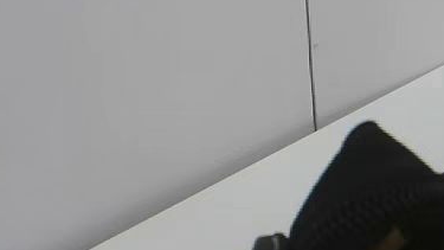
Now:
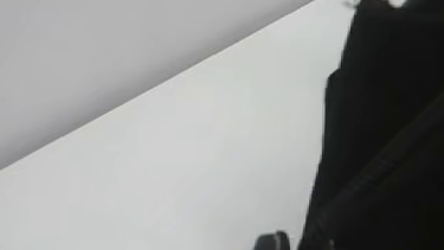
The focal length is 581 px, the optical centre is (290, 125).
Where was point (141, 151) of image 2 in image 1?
out of view
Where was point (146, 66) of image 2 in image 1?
[137, 200]
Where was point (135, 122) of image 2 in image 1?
out of view
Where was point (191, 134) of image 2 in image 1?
out of view
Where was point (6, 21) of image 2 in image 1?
[9, 156]
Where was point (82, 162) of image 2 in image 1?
out of view
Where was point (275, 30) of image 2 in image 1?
[264, 166]
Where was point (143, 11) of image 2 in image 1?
[140, 147]
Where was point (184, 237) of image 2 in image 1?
out of view
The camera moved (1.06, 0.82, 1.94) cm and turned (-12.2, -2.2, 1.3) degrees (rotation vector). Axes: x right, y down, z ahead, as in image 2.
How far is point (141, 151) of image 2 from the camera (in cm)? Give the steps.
Match in image 1: out of view, so can't triangulate
Depth ≈ 43.9 cm
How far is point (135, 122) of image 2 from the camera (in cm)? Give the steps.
Match in image 1: out of view, so can't triangulate
Depth ≈ 46.7 cm
